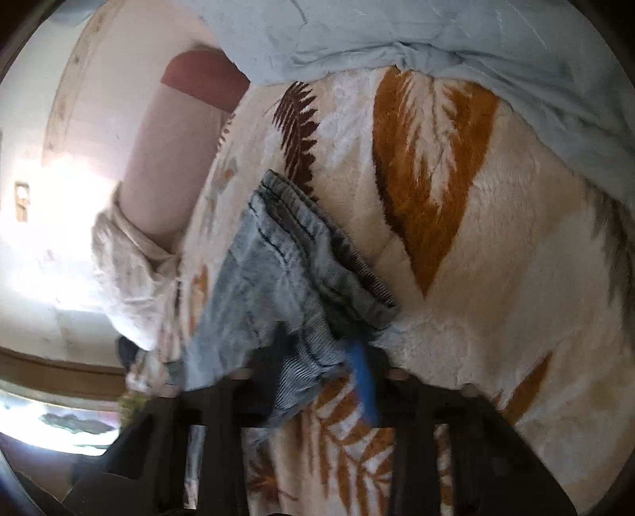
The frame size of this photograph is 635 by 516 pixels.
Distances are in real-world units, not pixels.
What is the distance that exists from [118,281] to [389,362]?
66.2 cm

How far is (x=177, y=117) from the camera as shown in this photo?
0.37m

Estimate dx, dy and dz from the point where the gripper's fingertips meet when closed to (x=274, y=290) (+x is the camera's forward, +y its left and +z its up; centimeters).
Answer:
(3.9, 3.0, 1.9)

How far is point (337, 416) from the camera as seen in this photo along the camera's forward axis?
12.6 centimetres

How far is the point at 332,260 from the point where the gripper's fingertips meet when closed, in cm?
4.0

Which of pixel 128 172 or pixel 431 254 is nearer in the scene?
pixel 431 254

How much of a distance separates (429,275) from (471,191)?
0.04 metres

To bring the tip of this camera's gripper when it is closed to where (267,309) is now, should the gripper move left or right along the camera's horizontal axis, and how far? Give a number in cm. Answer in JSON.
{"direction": "left", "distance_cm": 3.6}

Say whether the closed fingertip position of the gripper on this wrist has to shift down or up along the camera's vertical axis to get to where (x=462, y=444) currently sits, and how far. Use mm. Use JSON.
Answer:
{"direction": "down", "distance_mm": 18}

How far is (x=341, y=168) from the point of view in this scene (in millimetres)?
163

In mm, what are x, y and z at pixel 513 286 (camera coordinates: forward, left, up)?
(76, -82, -9)

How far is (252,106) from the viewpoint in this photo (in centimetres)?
31.7

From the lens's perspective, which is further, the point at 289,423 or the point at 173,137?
the point at 173,137

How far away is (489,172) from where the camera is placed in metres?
0.09

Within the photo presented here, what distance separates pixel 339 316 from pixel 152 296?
1.765 feet

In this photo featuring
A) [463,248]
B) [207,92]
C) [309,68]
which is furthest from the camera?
[207,92]

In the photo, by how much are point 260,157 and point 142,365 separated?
873mm

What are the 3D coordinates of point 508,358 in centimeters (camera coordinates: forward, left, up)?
(7.3, -8.1, -3.9)

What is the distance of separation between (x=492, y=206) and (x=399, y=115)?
84mm

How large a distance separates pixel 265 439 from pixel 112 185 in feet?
2.84

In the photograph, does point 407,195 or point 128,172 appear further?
point 128,172

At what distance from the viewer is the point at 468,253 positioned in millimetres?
94

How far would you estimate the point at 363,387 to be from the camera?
3.08 inches

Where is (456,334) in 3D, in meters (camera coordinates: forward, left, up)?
(0.092, -0.063, -0.031)

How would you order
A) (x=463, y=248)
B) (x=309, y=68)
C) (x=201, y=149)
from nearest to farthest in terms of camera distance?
(x=463, y=248)
(x=309, y=68)
(x=201, y=149)

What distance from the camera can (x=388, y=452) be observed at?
0.318ft

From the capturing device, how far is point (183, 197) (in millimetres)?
467
